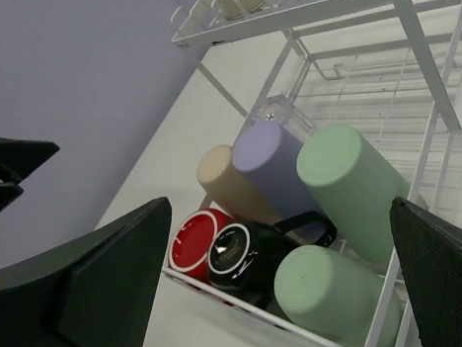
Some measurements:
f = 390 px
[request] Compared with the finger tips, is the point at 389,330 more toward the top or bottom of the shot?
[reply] Bottom.
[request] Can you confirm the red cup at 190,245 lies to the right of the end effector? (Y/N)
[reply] N.
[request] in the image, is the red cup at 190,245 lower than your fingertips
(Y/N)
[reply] Y.
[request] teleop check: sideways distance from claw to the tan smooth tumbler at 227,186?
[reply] 5.9 centimetres left.
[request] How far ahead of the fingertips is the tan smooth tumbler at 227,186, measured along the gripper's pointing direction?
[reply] 15.4 centimetres.
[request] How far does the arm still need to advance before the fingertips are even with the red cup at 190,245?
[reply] 9.8 centimetres.
